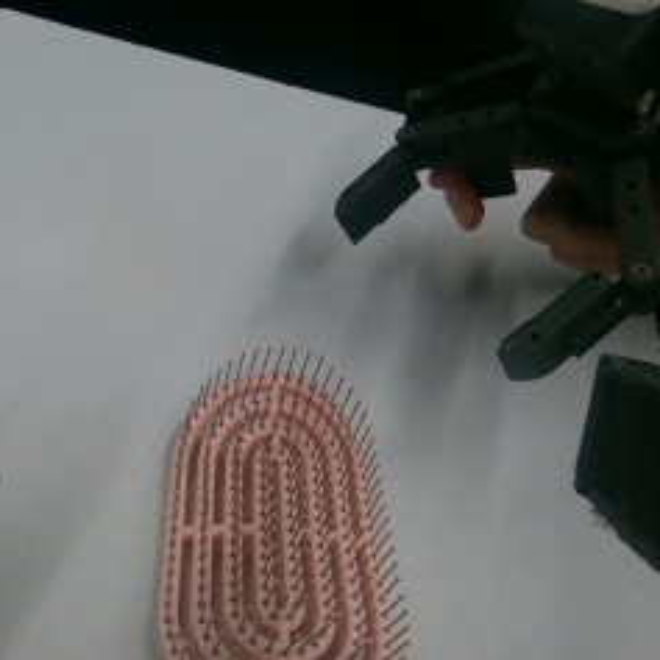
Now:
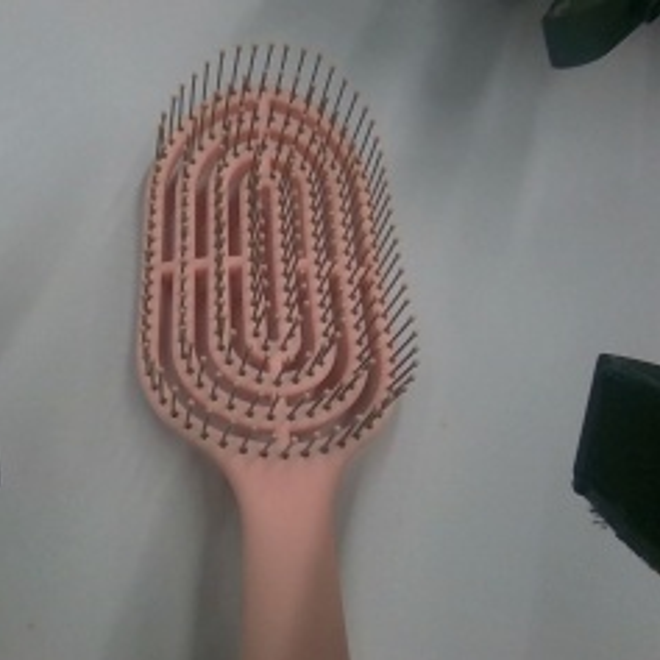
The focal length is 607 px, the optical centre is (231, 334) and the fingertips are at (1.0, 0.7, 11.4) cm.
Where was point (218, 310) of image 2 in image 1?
[233, 577]
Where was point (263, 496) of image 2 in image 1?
out of view
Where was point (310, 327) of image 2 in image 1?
[314, 599]
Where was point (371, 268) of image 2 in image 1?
[367, 539]
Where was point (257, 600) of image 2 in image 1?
out of view
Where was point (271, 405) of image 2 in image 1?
out of view
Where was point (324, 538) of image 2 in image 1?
out of view
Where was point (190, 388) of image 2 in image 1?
[206, 655]
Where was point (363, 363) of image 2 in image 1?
[361, 637]
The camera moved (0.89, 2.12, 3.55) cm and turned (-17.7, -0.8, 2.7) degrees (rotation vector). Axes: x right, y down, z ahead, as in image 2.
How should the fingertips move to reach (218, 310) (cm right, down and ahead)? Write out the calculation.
Same point in image 1: (233, 577)
Lens distortion: small
Without the rotation = (233, 577) rotated by (17.7, 0.8, -2.7) degrees = (248, 377)
Disparity in y = 377 - 310 = 67 px
Pixels from centre = 377 - 334 = 43 px
Depth = (focal length · move down - pixels from centre · move ahead) / disparity = (607 · 2.12 - 43 · 3.55) / 67 = (1286.84 - 152.65) / 67 = 1134.19 / 67 = 16.9 cm
Right of the camera = (x - centre x) · depth / focal length = (218 - 231) · 16.9 / 607 = -0.4 cm
Down from the camera = (y - centre y) · depth / focal length = (310 - 334) · 16.9 / 607 = -0.7 cm
From the fingertips = (right, down, depth) - fingertips = (-0.4, -0.7, 16.9) - (1.0, 0.7, 11.4) = (-1.4, -1.4, 5.5) cm
Would the fingertips close on that exact spot? no
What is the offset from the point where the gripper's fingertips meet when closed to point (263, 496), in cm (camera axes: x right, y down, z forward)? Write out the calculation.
Same point in image 1: out of view, so can't triangulate
Depth ≈ 13.6 cm
Right of the camera = (x - centre x) · depth / focal length = (263 - 231) · 13.6 / 607 = 0.7 cm
Down from the camera = (y - centre y) · depth / focal length = (496 - 334) · 13.6 / 607 = 3.6 cm
From the fingertips = (right, down, depth) - fingertips = (0.7, 3.6, 13.6) - (1.0, 0.7, 11.4) = (-0.3, 2.9, 2.2) cm
Would the fingertips close on that exact spot? no
